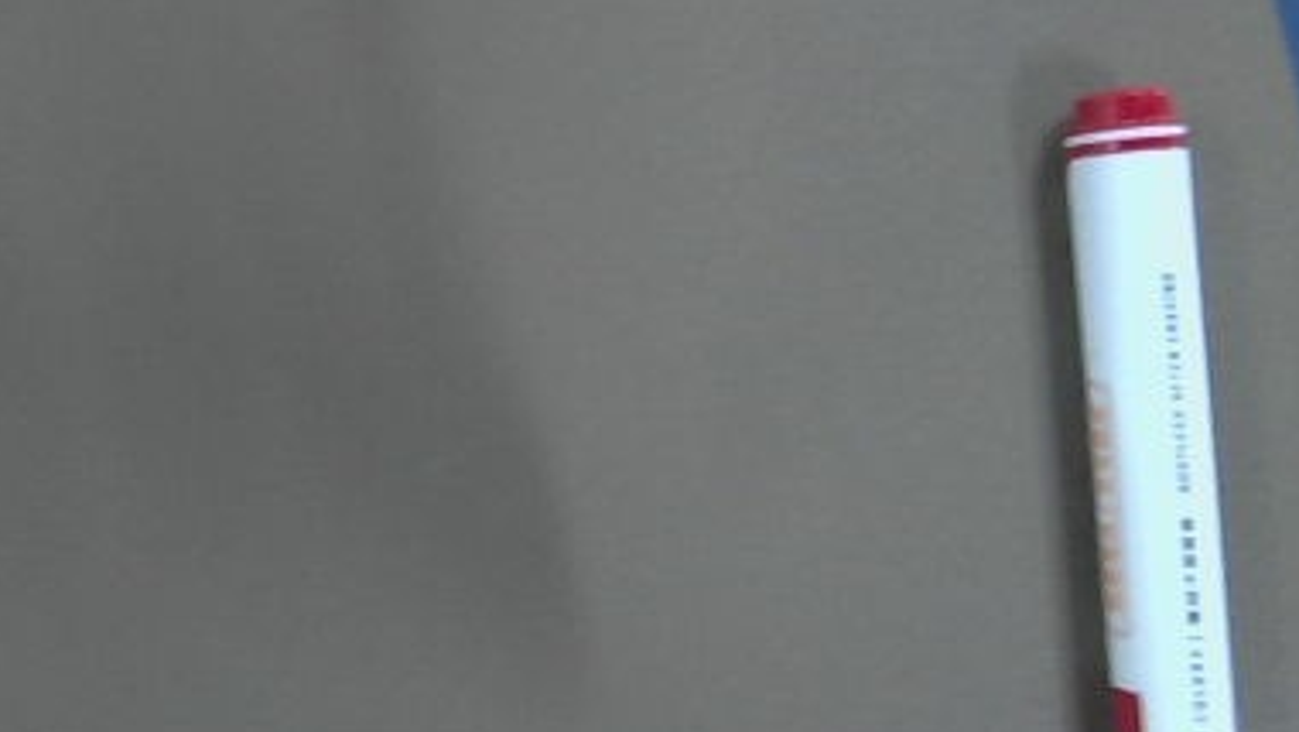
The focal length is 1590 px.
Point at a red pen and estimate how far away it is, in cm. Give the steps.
Location: (1129, 165)
Edges: (1103, 577), (1222, 567)
Span in pixels = √((1222 - 1103)² + (577 - 567)²) = 119 px
Physical span ≈ 1.5 cm
Depth = focal length · physical span / span in pixels = 1590 · 1.5 / 119 = 20.0 cm
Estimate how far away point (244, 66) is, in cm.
21.6
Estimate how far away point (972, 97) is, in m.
0.224
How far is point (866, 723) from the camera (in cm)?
22.0
